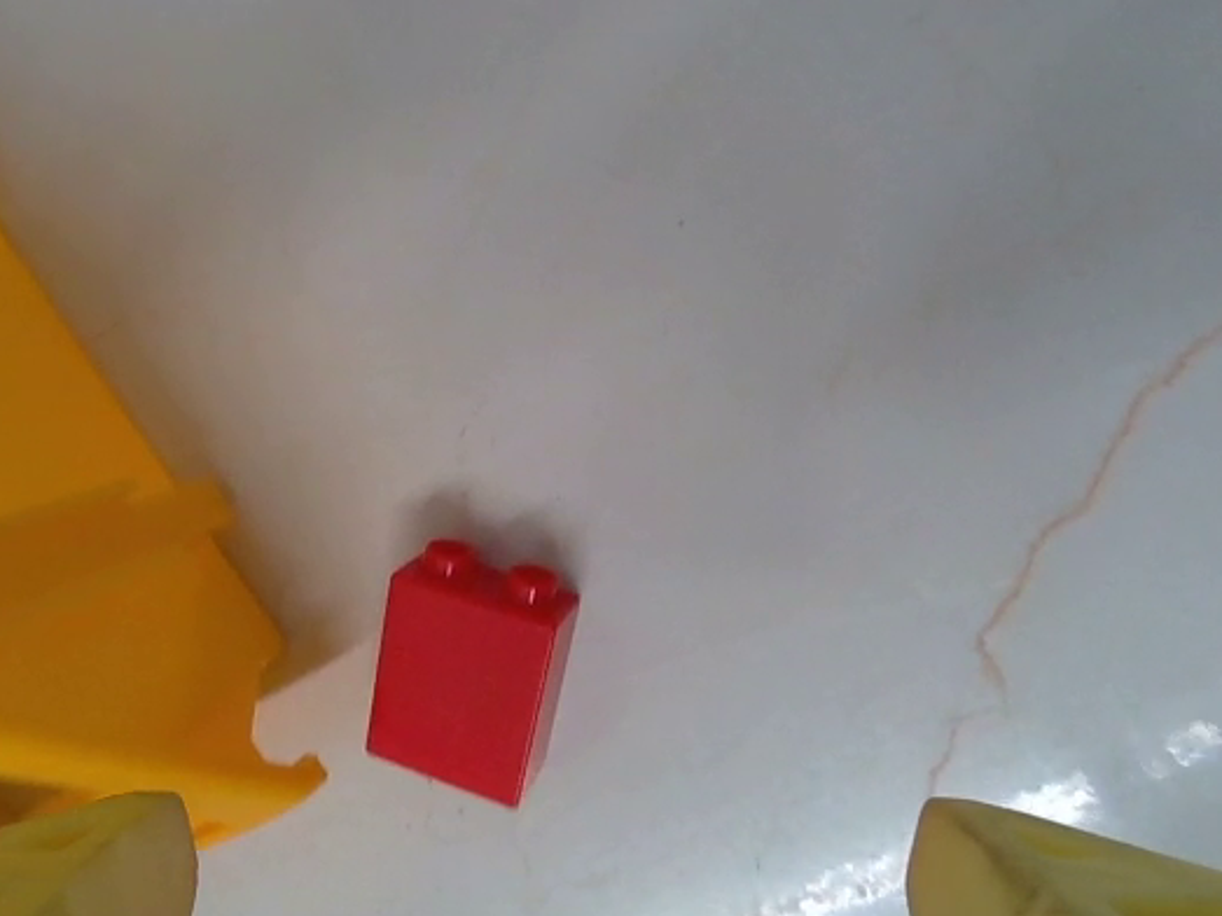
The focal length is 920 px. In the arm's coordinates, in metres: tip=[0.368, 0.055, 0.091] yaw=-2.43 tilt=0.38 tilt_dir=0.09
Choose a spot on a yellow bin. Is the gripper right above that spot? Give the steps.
Yellow bin: at (10, 540)
Going straight down, the gripper lands at: (683, 606)
Gap right in the image ~ -0.099 m
Gap up in the image ~ 0.015 m
Image right, in the arm's axes = (cos(yaw), sin(yaw)) = (cos(-2.43), sin(-2.43)) = (-0.757, -0.653)
Image up, in the arm's axes = (-sin(yaw), cos(yaw)) = (0.653, -0.757)
Move = gap right * image right + gap up * image up = -0.099 * (-0.757, -0.653) + 0.015 * (0.653, -0.757) = (0.085, 0.053) m
New position = tip + move = (0.368, 0.055) + (0.085, 0.053) = (0.453, 0.108) m
Length of the move = sqrt(0.085**2 + 0.053**2) = 0.100 m
Lined up (within 0.02 m)? 0.100 >= 0.02, so no
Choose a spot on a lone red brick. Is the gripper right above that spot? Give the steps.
Lone red brick: at (477, 671)
Going straight down, the gripper lands at: (683, 606)
Gap right in the image ~ -0.033 m
Gap up in the image ~ -0.011 m
Image right, in the arm's axes = (cos(yaw), sin(yaw)) = (cos(-2.43), sin(-2.43)) = (-0.757, -0.653)
Image up, in the arm's axes = (-sin(yaw), cos(yaw)) = (0.653, -0.757)
Move = gap right * image right + gap up * image up = -0.033 * (-0.757, -0.653) + (-0.011) * (0.653, -0.757) = (0.018, 0.030) m
New position = tip + move = (0.368, 0.055) + (0.018, 0.030) = (0.386, 0.085) m
Length of the move = sqrt(0.018**2 + 0.030**2) = 0.035 m
Lined up (within 0.02 m)? 0.035 >= 0.02, so no
